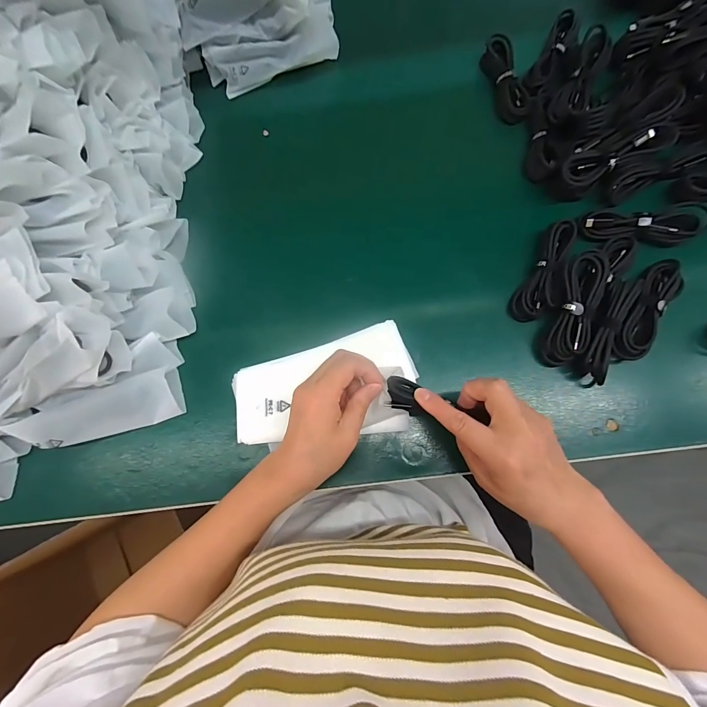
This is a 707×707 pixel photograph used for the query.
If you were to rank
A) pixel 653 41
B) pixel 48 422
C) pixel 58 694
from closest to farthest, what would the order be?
pixel 58 694 → pixel 48 422 → pixel 653 41

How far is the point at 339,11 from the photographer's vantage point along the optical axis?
475mm

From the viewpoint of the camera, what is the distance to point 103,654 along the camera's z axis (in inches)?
9.33

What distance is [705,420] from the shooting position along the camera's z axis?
342mm

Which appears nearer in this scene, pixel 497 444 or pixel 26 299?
pixel 497 444

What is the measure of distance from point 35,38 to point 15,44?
24mm

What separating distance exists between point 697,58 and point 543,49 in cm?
16.0

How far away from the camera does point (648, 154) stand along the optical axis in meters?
0.36

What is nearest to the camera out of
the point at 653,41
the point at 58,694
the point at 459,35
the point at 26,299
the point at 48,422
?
the point at 58,694

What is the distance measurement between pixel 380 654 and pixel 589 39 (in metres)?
0.61

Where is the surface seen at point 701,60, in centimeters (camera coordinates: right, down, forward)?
(36.9, -31.1, 36.9)

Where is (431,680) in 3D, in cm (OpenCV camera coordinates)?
(3.8, 16.2, 17.2)

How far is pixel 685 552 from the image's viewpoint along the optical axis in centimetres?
110.4

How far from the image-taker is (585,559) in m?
0.28

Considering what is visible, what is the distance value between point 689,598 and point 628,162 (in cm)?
39.7

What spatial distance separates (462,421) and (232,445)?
9.23 inches

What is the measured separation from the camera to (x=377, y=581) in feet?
0.69

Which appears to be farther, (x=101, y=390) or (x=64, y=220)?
(x=101, y=390)

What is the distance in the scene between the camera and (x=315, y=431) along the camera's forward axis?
281 millimetres

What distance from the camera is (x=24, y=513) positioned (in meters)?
0.39

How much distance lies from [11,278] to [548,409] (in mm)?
503

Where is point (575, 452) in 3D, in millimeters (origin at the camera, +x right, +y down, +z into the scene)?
(214, 95, 335)

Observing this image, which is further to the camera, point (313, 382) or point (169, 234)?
point (169, 234)
